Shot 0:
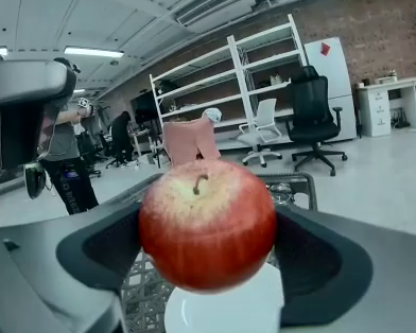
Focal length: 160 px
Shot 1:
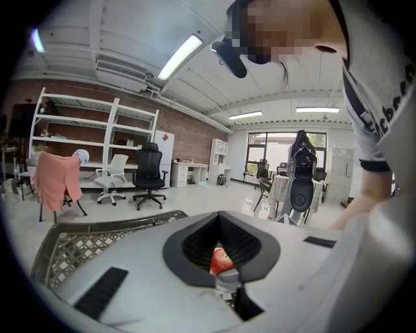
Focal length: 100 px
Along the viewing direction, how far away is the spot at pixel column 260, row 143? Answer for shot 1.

3.76 m

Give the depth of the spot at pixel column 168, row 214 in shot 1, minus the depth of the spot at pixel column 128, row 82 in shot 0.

-3.38 m

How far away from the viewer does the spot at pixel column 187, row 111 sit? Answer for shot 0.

2.98 m

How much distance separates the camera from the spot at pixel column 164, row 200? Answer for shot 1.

1.63 m

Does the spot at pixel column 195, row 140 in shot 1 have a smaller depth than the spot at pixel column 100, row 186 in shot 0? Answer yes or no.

no

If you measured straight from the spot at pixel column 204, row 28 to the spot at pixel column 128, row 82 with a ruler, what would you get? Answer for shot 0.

2.79 m

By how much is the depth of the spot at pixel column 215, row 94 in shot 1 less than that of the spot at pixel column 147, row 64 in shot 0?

0.82 m

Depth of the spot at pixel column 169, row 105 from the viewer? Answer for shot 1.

2.29 m

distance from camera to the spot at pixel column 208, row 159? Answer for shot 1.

3.89 m

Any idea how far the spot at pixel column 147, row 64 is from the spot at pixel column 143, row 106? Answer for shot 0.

1.06 m

